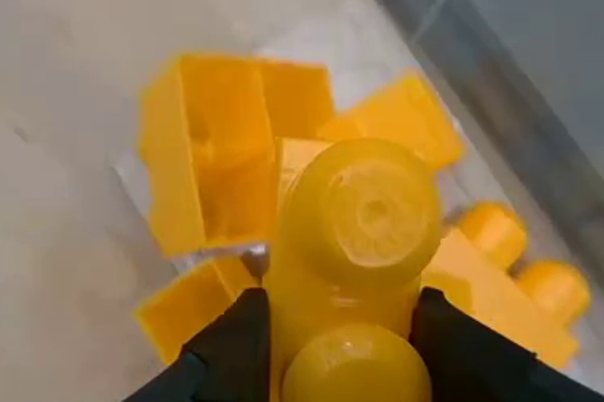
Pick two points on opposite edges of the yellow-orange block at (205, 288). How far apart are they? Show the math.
Real size ≈ 3.8 cm
Endpoints: (151, 339), (238, 258)
Apparent size = √((238 - 151)² + (339 - 258)²) = 119 px
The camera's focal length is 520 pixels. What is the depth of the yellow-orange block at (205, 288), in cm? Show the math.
Distance = focal length × real size / apparent size = 520 × 3.8 / 119 = 16.6 cm
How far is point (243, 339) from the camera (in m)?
0.079
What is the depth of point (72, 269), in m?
0.228
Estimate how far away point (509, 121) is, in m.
0.220
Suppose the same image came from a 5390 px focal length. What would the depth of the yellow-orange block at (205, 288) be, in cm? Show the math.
Distance = focal length × real size / apparent size = 5390 × 3.8 / 119 = 172.1 cm
